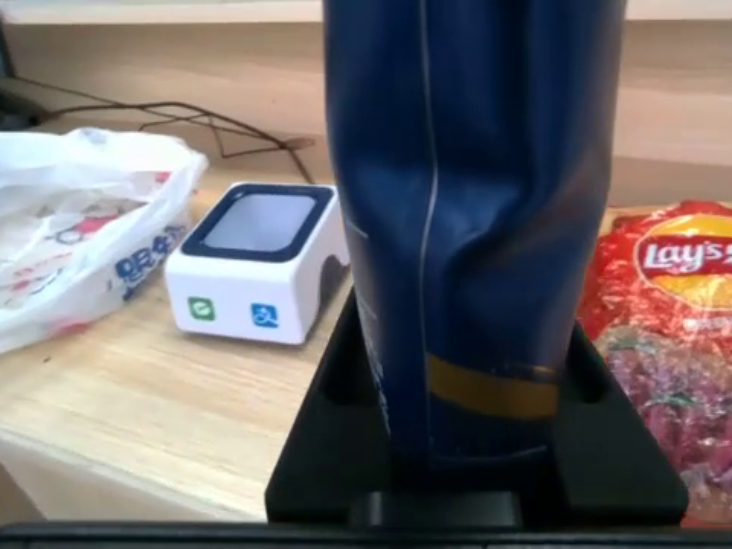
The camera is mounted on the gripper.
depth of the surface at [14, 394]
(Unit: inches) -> about 13.8 inches
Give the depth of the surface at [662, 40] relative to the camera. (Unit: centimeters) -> about 46.5 centimeters
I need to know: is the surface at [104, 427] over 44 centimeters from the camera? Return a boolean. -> false
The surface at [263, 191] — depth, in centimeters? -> about 40.0 centimeters
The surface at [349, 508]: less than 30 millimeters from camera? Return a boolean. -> false
